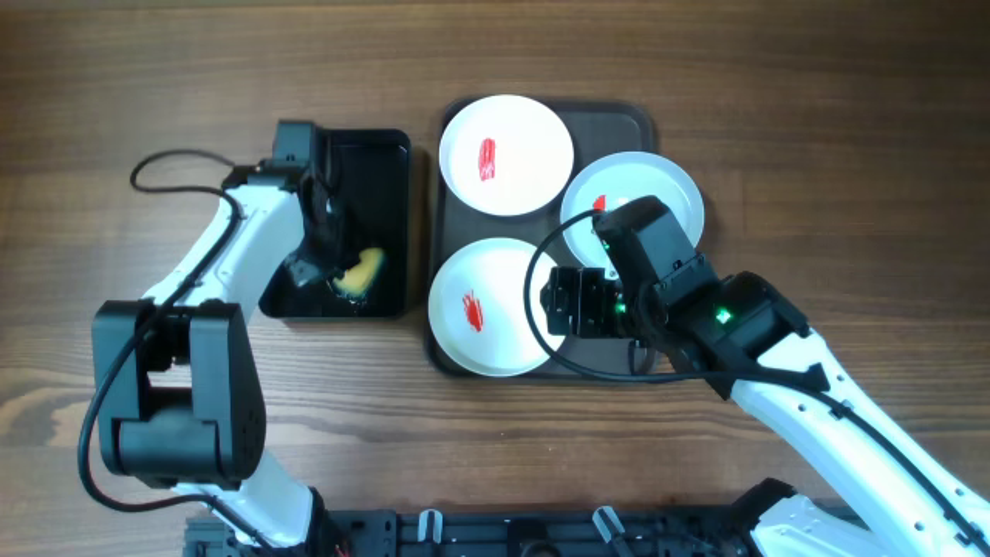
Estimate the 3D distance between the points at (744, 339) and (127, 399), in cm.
41.5
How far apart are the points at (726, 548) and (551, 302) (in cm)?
30.7
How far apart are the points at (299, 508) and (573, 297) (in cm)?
32.6
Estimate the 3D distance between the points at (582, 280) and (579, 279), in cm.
0.7
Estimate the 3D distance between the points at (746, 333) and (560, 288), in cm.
21.2
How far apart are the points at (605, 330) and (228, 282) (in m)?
0.340
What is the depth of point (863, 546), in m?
0.558
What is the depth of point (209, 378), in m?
0.456
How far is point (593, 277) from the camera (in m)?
0.658
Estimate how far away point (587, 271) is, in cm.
65.6
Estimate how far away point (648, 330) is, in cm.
60.1
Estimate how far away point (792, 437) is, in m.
0.485
